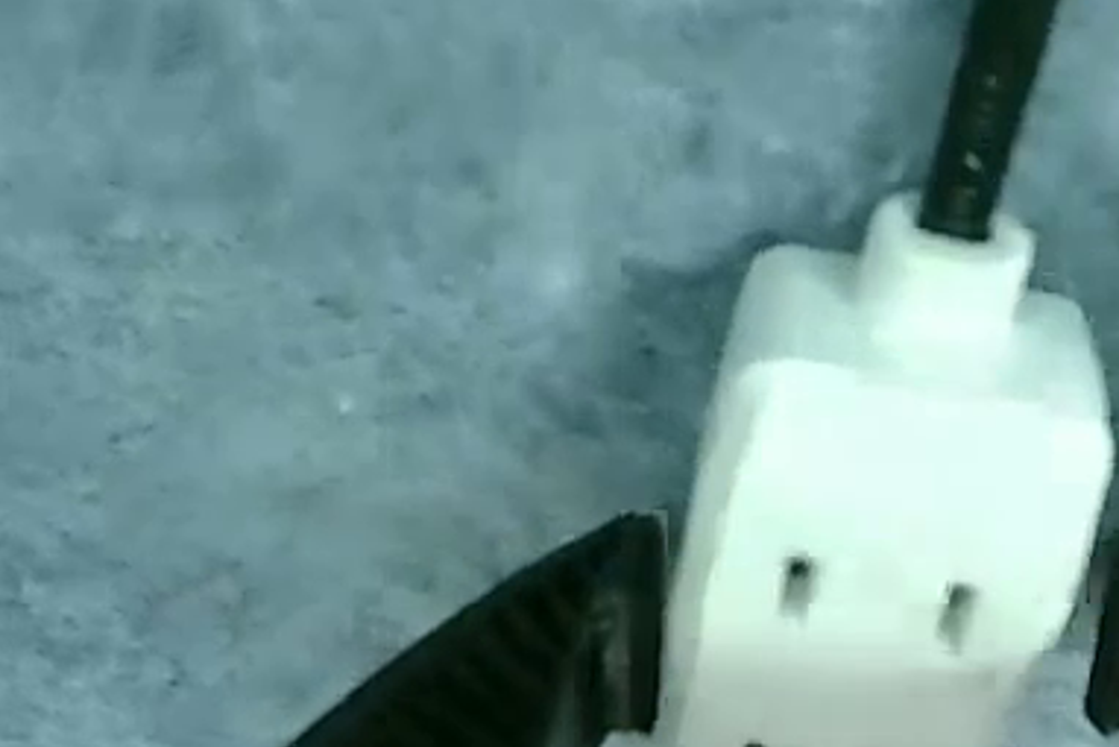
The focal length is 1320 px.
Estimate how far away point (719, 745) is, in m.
0.125
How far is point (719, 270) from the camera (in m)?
0.117
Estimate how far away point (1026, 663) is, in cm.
11.7
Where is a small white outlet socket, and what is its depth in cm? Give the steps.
Position in the image: (886, 473)
Opposite edges: (694, 466), (1086, 564)
Apparent size = √((1086 - 694)² + (564 - 466)²) = 404 px
Real size ≈ 3.4 cm
Distance = focal length · real size / apparent size = 1320 · 3.4 / 404 = 11.1 cm
